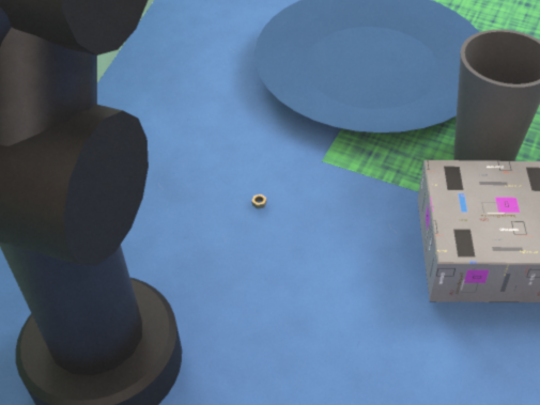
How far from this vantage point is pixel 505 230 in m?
0.483

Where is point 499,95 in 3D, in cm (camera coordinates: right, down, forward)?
(15.6, -7.3, 50.1)

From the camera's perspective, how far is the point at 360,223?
54.8 cm

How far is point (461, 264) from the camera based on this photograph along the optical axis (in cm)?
46.7

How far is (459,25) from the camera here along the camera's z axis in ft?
2.248

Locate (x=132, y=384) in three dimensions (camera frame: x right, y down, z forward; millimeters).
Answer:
(-77, 102, 428)

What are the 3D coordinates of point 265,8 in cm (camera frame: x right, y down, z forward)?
(-0.4, -19.1, 73.9)

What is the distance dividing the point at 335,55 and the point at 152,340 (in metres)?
0.341

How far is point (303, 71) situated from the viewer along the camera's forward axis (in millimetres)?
662

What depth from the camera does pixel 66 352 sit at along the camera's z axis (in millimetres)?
416

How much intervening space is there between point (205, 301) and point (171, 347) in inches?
2.55

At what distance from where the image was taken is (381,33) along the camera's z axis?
0.699m

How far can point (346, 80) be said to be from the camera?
0.653 m

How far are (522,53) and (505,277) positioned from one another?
173 millimetres

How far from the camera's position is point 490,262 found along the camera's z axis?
46.5 cm
